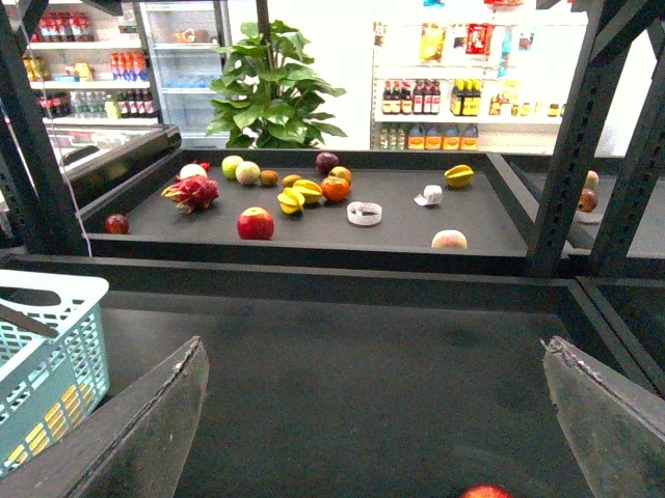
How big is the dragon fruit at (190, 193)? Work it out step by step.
Real size: about 14.2 cm
Endpoints: (171, 199), (217, 187)
Size in pixels = sqrt((217 - 171)^2 + (199 - 187)^2) = 48 px
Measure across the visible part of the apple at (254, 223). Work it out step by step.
Real size: about 9.4 cm
Endpoints: (237, 223), (273, 223)
Size in pixels = 273 - 237 = 36 px
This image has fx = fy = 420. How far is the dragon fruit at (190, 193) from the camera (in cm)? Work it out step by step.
Depth = focal length * real size / size in pixels = 420 * 14.2 / 48 = 124.2 cm
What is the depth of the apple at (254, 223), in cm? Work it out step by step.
Depth = focal length * real size / size in pixels = 420 * 9.4 / 36 = 109.7 cm
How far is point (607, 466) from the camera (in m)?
0.08
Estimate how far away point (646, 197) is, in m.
0.73
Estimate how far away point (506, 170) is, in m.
1.33
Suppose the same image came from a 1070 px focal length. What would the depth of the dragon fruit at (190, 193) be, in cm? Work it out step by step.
Depth = focal length * real size / size in pixels = 1070 * 14.2 / 48 = 316.5 cm
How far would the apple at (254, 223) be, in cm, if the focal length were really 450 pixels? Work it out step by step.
Depth = focal length * real size / size in pixels = 450 * 9.4 / 36 = 117.5 cm
